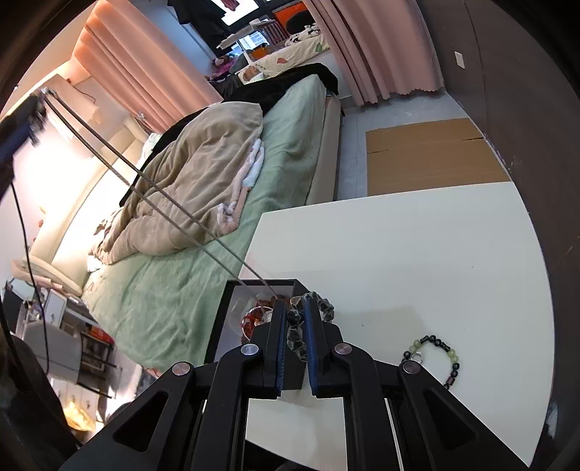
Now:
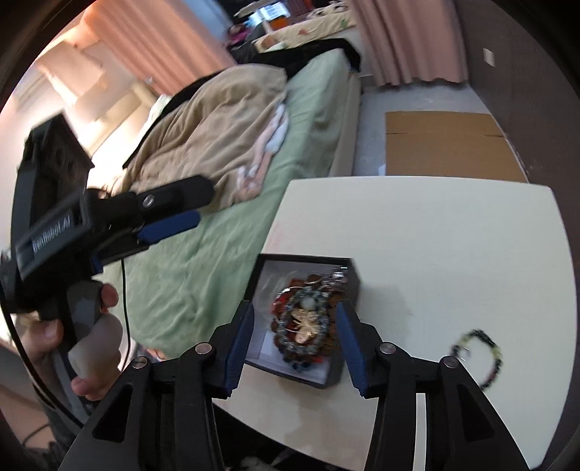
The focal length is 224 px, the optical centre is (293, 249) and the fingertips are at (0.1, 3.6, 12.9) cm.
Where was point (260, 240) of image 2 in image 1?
[237, 268]
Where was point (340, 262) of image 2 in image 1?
[291, 284]
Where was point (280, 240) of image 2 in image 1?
[251, 267]
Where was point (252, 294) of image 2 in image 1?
[225, 315]
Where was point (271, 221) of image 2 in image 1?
[246, 252]
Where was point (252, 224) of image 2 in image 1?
[231, 254]
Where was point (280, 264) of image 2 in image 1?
[247, 288]
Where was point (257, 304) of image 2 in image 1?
[229, 323]
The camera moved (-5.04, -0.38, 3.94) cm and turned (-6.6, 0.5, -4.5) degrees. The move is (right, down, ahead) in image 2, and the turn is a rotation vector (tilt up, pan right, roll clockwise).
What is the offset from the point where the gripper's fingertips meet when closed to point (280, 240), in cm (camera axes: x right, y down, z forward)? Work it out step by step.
Match in image 1: (251, 267)
Lens distortion: small
Without the rotation = (251, 267) rotated by (6.6, -0.5, 4.5) degrees = (249, 238)
Shift in x = 249 − 280 = -31 px
Pixels from centre = 249 − 293 = -44 px
Depth = (focal length × move right − pixels from centre × move ahead) ÷ shift = (224 × (-5.04) − (-44) × 3.94) ÷ (-31) = (-1128.96 − (-173.36)) ÷ (-31) = -955.6 ÷ (-31) = 30.8 cm
Right of the camera = (x − centre x) × depth ÷ focal length = (280 − 293) × 30.8 ÷ 224 = -1.8 cm
Down from the camera = (y − centre y) × depth ÷ focal length = (240 − 249) × 30.8 ÷ 224 = -1.2 cm
Offset = (right, down, depth) − fingertips = (-1.8, -1.2, 30.8) − (0.1, 3.6, 12.9) = (-1.9, -4.8, 17.9) cm
Is that point where the fingertips would close? no
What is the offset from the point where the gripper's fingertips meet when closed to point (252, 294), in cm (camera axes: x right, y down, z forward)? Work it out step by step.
Match in image 1: (225, 315)
Lens distortion: too large to triangulate
Depth by eye ≈ 22.9 cm
Right of the camera = (x − centre x) × depth ÷ focal length = (252 − 293) × 22.9 ÷ 224 = -4.2 cm
Down from the camera = (y − centre y) × depth ÷ focal length = (294 − 249) × 22.9 ÷ 224 = 4.6 cm
Offset = (right, down, depth) − fingertips = (-4.2, 4.6, 22.9) − (0.1, 3.6, 12.9) = (-4.3, 1.0, 10.0) cm
Is that point where the fingertips would close? no
